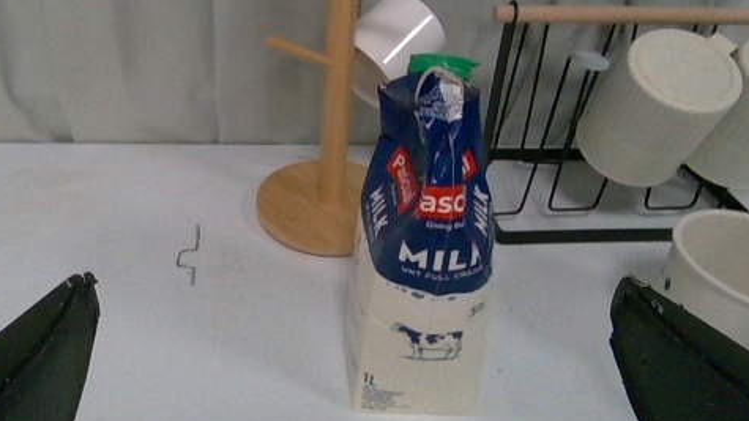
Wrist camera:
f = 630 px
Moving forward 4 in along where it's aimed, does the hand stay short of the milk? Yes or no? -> Yes.
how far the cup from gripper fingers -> 17.0 in.
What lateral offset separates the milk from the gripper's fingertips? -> 2.2 in to the right.
